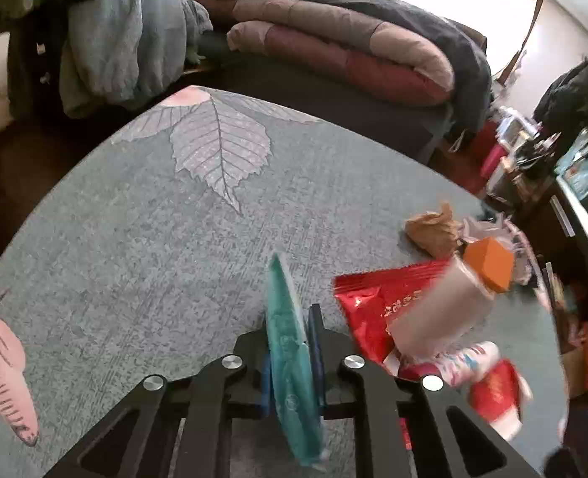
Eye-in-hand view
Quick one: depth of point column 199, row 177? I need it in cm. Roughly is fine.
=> approximately 18 centimeters
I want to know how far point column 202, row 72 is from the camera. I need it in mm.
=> approximately 544 millimeters
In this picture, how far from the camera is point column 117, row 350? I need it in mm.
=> approximately 95 millimeters
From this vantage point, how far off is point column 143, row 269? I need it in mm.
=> approximately 125 millimeters
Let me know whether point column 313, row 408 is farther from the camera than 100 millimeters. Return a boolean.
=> false
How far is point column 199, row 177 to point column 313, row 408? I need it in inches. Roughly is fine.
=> approximately 7 inches
